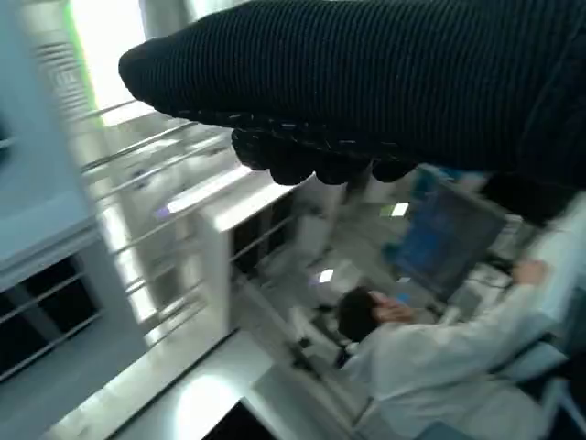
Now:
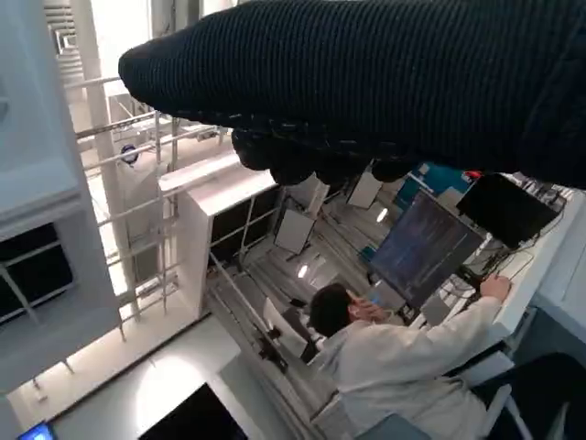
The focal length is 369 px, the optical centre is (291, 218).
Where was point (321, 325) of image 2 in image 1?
[350, 332]
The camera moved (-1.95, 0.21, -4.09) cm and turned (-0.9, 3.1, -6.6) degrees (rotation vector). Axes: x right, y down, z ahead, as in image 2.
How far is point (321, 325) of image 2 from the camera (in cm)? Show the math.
Same point in image 1: (350, 332)
Lens distortion: small
Without the rotation = (350, 332) rotated by (0.9, -3.1, 6.6) degrees = (317, 330)
Disparity in y = 330 − 325 = 5 px, too small to triangulate
Estimated depth ≈ 125.3 cm
